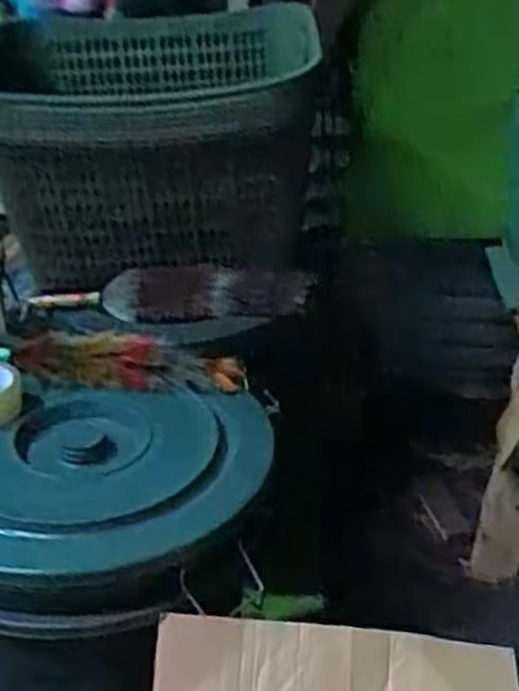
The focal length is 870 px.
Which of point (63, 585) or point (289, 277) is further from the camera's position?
point (289, 277)

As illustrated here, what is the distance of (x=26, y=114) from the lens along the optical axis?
4.121 feet

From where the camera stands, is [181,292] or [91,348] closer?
[91,348]

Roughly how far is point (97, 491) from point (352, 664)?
356 mm

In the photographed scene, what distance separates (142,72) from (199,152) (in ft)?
0.989

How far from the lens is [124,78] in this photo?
1.554 m

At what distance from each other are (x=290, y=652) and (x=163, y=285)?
0.626 m

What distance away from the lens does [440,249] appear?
1.879m

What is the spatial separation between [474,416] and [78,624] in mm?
1300

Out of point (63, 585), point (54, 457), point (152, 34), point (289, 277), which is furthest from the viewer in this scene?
point (152, 34)

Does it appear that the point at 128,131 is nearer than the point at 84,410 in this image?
No

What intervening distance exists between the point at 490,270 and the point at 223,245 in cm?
70.1

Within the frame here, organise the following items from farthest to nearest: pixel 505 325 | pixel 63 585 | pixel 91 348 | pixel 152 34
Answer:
pixel 505 325 → pixel 152 34 → pixel 91 348 → pixel 63 585

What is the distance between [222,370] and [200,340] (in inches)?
5.80

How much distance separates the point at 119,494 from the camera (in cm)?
102.5

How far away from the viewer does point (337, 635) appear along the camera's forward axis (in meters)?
0.949

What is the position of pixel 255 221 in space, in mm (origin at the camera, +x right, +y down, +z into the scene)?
(-5, -189, 1363)

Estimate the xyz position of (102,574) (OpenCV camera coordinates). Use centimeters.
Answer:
(-17.0, 24.7, 93.1)

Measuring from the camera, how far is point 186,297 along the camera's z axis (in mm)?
1367

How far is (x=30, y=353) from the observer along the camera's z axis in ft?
4.041

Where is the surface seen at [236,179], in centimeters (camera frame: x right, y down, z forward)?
(-3.3, -24.6, 133.1)

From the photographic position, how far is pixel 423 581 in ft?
6.083

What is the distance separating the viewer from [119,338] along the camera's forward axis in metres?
1.228
